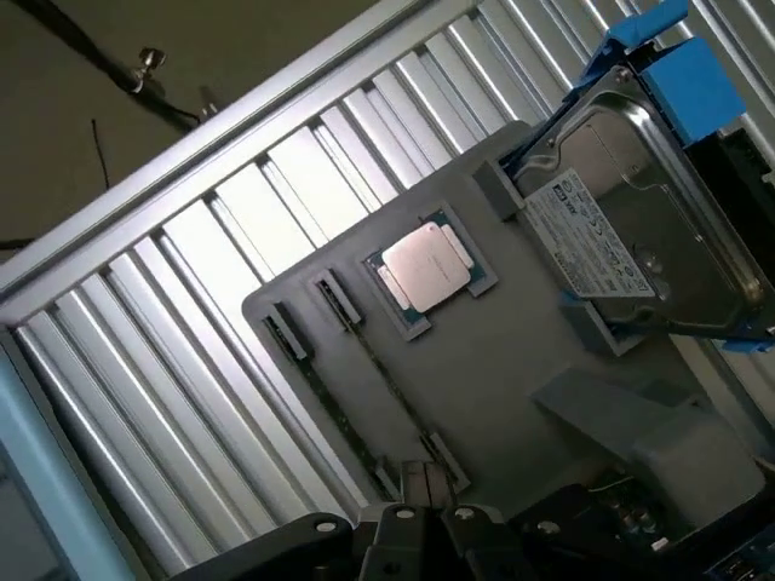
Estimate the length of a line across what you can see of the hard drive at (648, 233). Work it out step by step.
Real size ~ 10.5 cm
Edges: (551, 124), (741, 338)
Apparent size = sqrt((741 - 551)**2 + (338 - 124)**2) = 286 px
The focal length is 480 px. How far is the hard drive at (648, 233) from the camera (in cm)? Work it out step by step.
Depth = focal length * real size / apparent size = 480 * 10.5 / 286 = 17.6 cm
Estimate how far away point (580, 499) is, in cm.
24.4
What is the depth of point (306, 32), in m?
1.088
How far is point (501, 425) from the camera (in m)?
0.286
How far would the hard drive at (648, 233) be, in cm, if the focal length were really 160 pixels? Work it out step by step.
Depth = focal length * real size / apparent size = 160 * 10.5 / 286 = 5.9 cm
